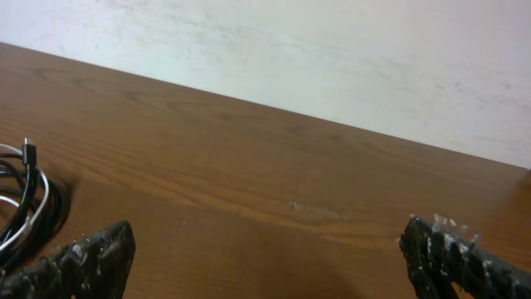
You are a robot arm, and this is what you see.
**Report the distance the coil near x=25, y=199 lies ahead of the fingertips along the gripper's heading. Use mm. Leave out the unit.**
123

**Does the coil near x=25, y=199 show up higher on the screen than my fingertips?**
yes

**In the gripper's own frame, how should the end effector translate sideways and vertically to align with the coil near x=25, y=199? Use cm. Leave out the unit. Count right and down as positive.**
-21.2, 6.9

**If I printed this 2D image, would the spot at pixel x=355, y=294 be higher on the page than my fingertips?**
no

